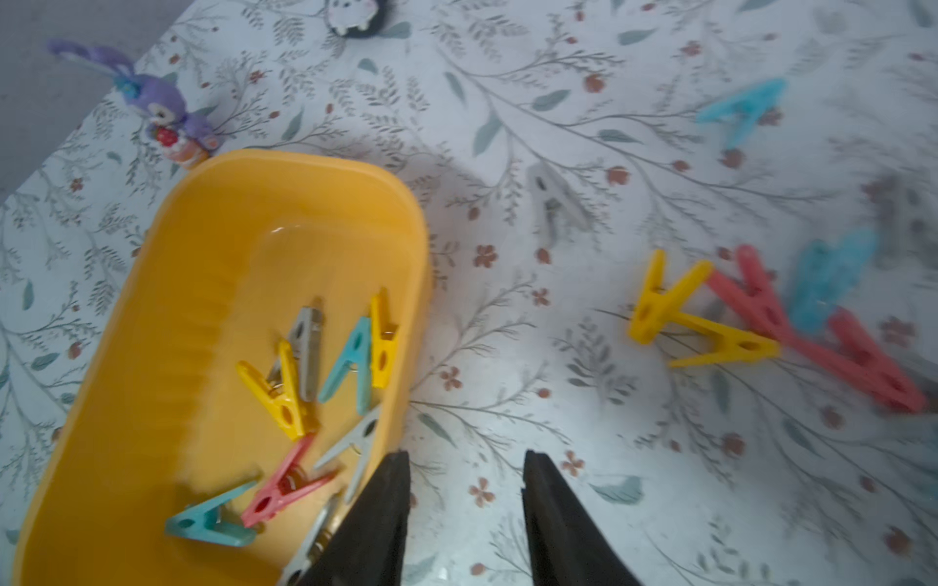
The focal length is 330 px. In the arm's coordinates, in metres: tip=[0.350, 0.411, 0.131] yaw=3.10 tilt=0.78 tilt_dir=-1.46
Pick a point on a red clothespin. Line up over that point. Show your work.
Red clothespin: at (271, 499)
Going straight down, the gripper lands at: (493, 437)
Offset right in the picture ≈ -0.129 m
Offset up in the picture ≈ -0.033 m
Picture right, in the arm's axes = (cos(yaw), sin(yaw)) = (cos(3.10), sin(3.10)) = (-0.999, 0.042)
Picture up, in the arm's axes = (-sin(yaw), cos(yaw)) = (-0.042, -0.999)
Move = offset right × picture right + offset up × picture up = -0.129 × (-0.999, 0.042) + (-0.033) × (-0.042, -0.999) = (0.130, 0.028) m
New position = tip + move = (0.350, 0.411) + (0.130, 0.028) = (0.480, 0.439) m
Length of the move = √(0.130² + 0.028²) = 0.133 m
Lined up before the move (within 0.02 m)? 0.133 ≥ 0.02, so no
